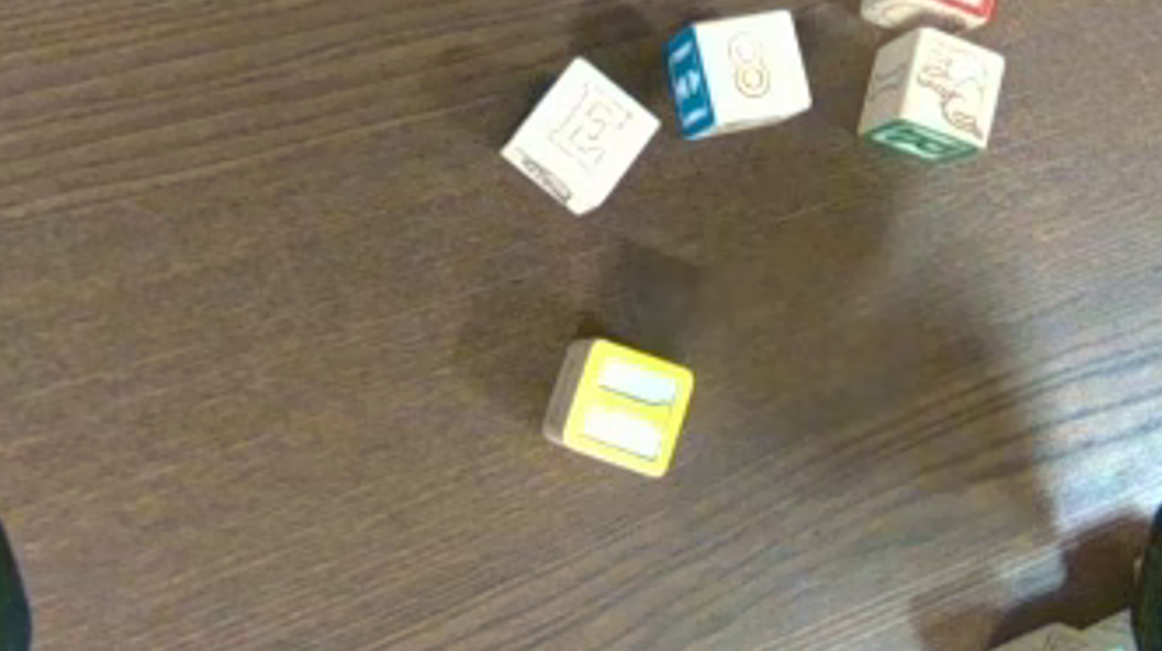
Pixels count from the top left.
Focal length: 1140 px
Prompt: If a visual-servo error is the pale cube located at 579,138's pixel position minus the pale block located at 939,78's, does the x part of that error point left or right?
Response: left

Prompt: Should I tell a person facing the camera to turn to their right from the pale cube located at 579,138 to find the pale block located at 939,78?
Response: no

